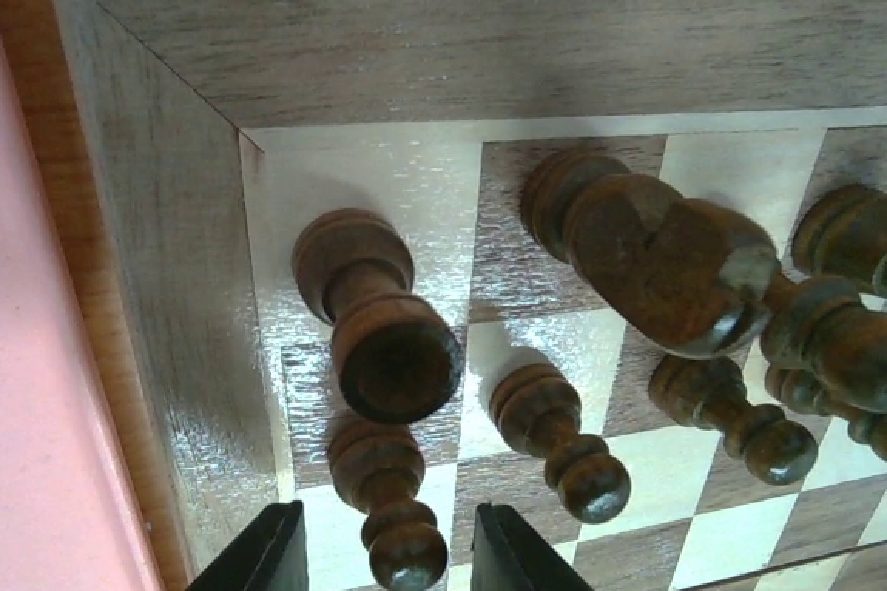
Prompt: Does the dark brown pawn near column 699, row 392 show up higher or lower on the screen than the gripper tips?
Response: In the photo, the dark brown pawn near column 699, row 392 appears higher than the gripper tips.

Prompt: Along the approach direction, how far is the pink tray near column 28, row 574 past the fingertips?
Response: That'd be 22mm.

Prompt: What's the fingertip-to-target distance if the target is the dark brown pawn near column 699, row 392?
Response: Estimated at 61mm.

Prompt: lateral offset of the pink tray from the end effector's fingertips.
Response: Approximately 79mm left.

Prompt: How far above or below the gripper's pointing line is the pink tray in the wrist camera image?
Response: 33mm down relative to the gripper axis.

